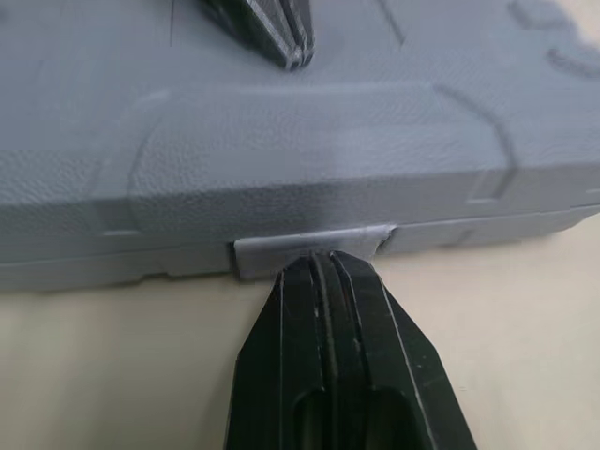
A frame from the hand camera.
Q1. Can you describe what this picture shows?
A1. A close-up of a grey textured plastic case on a pale surface, with black gripper fingers at the top and bottom of the view.

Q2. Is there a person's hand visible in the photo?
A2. No, there is no hand visible in the photo.

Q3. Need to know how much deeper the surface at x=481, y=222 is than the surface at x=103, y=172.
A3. 1.1 inches

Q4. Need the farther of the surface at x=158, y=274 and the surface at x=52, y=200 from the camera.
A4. the surface at x=158, y=274

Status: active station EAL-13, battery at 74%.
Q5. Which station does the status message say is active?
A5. The active station is EAL-13.

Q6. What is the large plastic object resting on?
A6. A pale, cream-coloured surface.

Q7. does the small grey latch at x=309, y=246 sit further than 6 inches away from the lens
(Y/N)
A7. N

